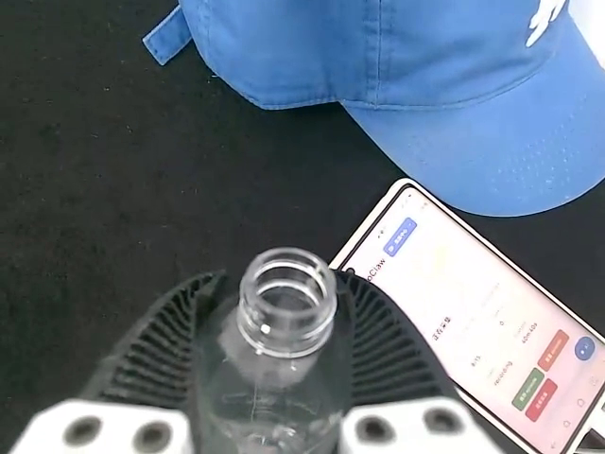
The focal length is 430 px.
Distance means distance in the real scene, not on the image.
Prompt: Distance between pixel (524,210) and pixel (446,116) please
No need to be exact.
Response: My estimate is 7 cm.

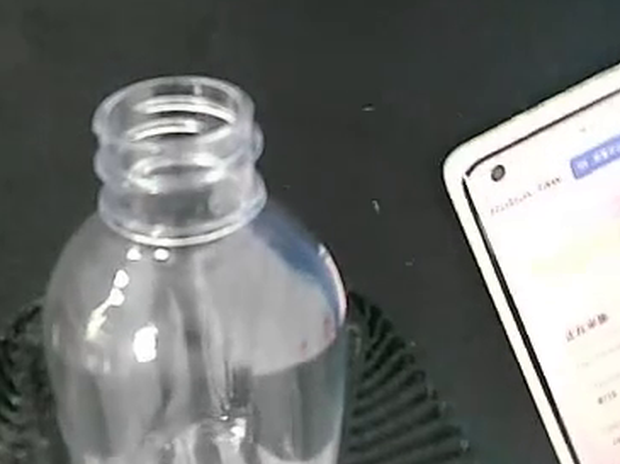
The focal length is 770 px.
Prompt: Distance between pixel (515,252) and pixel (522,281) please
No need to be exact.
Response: My estimate is 1 cm.

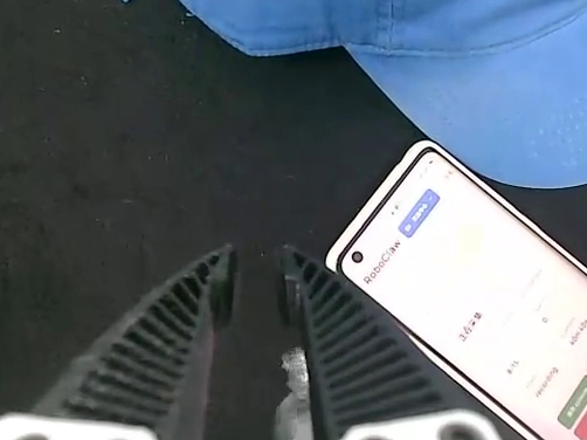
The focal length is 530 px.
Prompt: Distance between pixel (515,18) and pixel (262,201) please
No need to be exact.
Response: My estimate is 13 cm.

